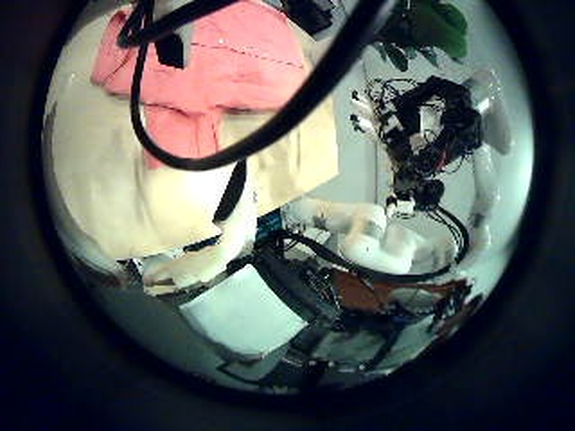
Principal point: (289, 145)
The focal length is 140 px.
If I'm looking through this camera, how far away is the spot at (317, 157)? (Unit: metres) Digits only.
0.563

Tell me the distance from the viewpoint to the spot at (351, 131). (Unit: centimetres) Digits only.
107.8

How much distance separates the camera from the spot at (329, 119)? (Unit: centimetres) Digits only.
67.7

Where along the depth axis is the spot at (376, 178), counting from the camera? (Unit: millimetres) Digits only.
982

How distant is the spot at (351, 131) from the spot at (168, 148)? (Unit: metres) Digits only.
1.158

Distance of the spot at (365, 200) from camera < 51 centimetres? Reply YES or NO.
NO

